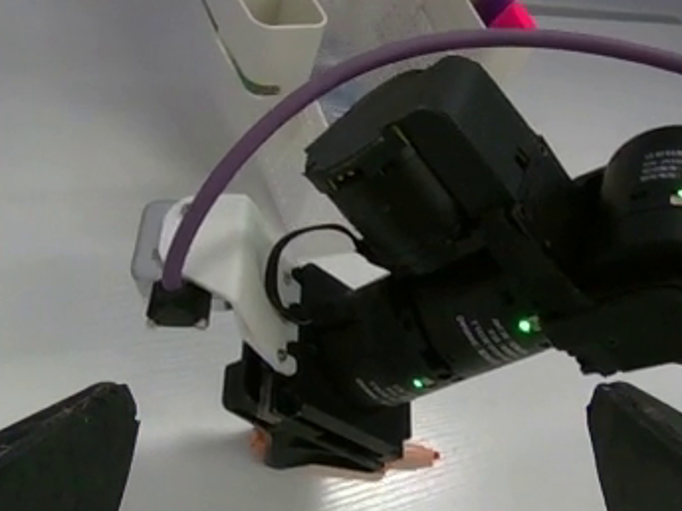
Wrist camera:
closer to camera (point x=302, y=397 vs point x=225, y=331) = point x=302, y=397
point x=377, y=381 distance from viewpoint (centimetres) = 32.5
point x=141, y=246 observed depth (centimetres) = 30.6
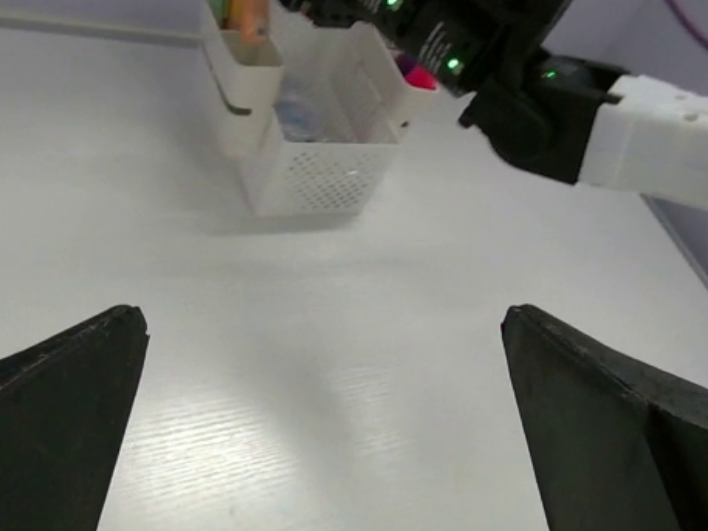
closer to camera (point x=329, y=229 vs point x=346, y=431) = point x=346, y=431
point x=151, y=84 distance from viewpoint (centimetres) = 61.8
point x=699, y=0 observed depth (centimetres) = 84.2
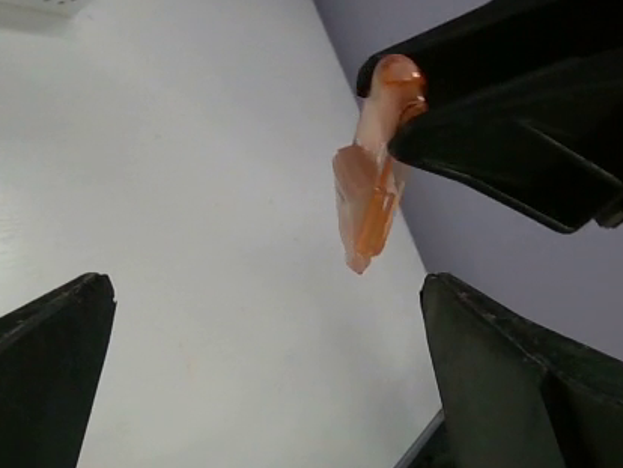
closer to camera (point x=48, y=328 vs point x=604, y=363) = point x=604, y=363
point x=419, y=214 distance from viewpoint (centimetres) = 88.2
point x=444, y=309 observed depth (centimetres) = 13.4
